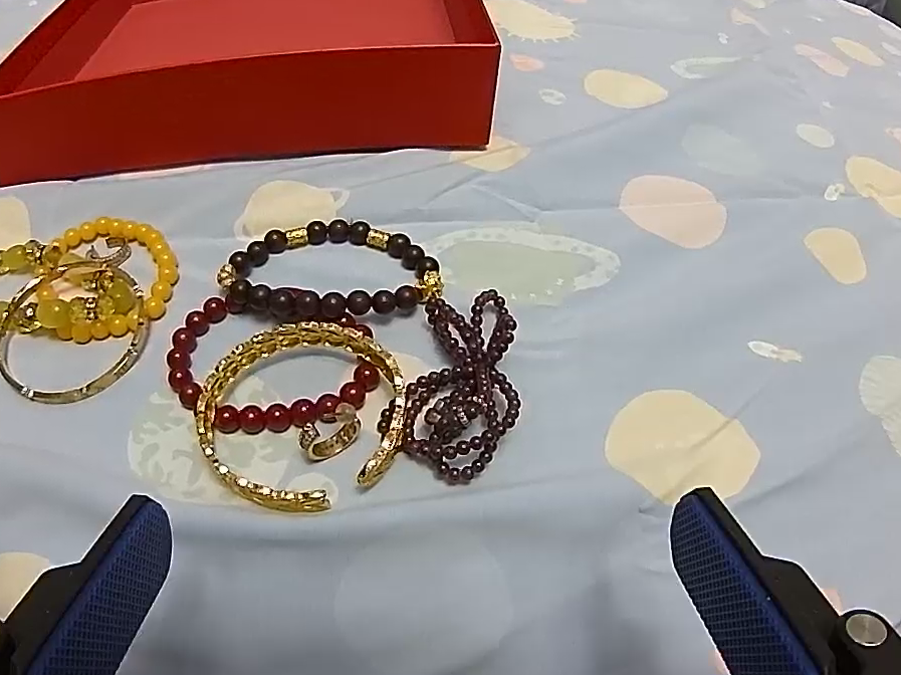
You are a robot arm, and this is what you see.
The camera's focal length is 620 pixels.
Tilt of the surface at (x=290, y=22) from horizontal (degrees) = 1°
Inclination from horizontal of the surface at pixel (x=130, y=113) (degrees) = 89°
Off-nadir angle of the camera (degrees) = 38°
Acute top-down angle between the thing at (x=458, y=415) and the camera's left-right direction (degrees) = 88°
